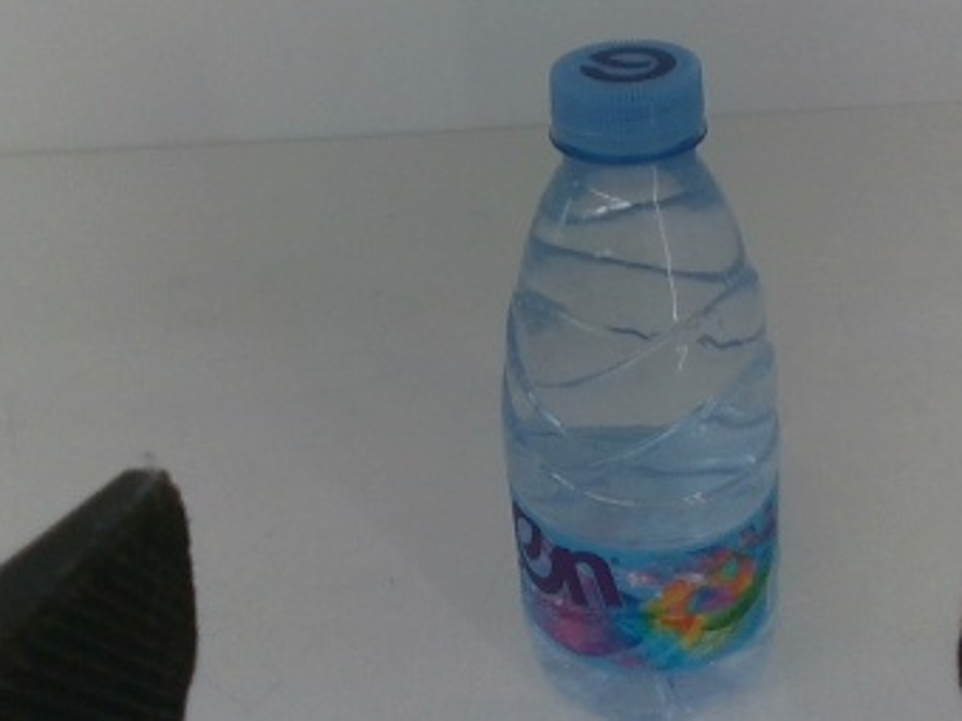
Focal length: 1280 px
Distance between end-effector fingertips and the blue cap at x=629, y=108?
I'd put it at 0.14 metres.
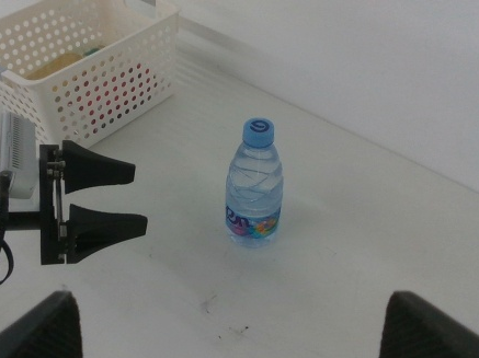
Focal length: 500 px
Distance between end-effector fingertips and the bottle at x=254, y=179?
I'd put it at 0.40 metres.
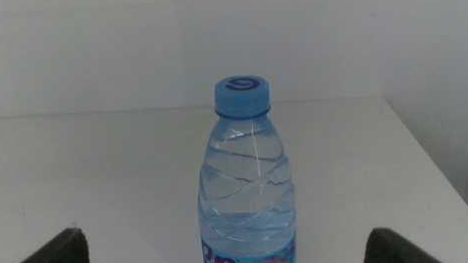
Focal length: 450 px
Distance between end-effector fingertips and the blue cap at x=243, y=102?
I'd put it at 0.14 metres.
